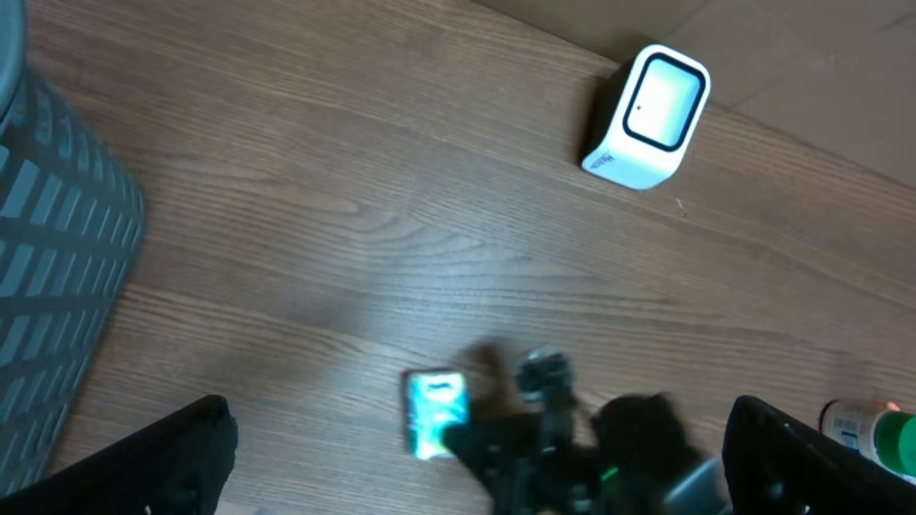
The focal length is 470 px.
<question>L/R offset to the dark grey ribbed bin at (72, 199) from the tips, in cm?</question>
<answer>Left 21 cm.</answer>
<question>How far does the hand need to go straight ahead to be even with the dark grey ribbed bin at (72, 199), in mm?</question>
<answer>Approx. 164 mm.</answer>
